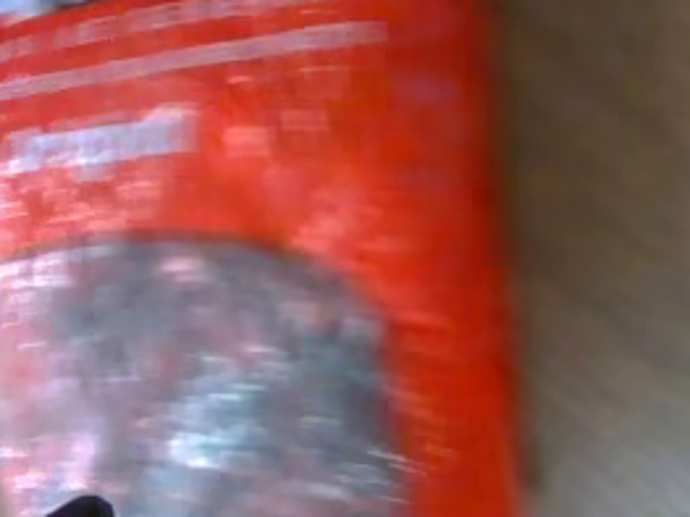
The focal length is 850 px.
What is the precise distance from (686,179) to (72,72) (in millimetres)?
98

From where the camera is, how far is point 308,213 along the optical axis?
120 millimetres

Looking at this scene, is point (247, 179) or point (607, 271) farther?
point (607, 271)

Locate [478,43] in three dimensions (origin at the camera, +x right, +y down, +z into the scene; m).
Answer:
(0.021, -0.034, 0.133)

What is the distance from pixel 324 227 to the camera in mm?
120

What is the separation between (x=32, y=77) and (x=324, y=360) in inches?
2.44

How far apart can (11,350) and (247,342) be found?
1.65 inches

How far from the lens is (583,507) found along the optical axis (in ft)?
0.512

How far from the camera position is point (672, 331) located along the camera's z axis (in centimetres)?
14.2

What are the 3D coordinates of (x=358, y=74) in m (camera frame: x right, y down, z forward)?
(0.002, -0.026, 0.120)

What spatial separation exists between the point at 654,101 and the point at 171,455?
94mm

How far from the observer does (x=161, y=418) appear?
13.3 centimetres

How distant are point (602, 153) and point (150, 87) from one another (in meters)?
0.072

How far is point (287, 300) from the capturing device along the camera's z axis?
123 millimetres

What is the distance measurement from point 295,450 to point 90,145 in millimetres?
54

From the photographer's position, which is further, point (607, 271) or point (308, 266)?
point (607, 271)

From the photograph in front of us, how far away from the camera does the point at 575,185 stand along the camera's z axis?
142mm

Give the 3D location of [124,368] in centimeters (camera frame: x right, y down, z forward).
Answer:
(-3.2, 1.6, 13.4)

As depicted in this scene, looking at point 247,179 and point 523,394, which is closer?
point 247,179

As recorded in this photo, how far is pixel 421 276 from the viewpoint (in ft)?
0.393

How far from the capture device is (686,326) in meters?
0.141
